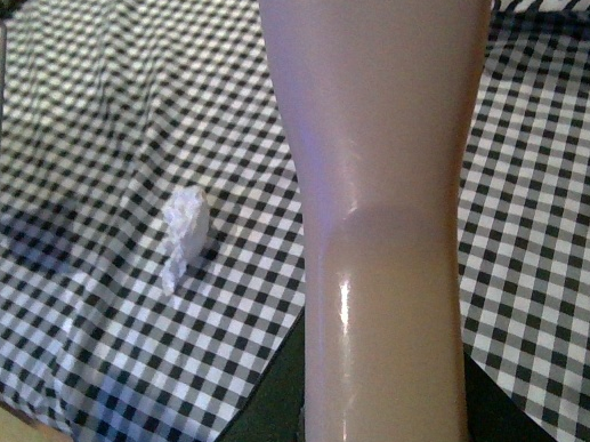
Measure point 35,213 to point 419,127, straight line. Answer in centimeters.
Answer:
I get 53.3 cm.
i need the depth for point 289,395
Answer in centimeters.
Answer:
Roughly 7.1 cm.
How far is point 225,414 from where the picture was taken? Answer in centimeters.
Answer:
Around 36.2 cm.
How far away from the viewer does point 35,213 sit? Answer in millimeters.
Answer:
508 mm from the camera.
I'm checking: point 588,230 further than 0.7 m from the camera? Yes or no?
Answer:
no
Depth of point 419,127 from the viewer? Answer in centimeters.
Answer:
About 6.7 cm.
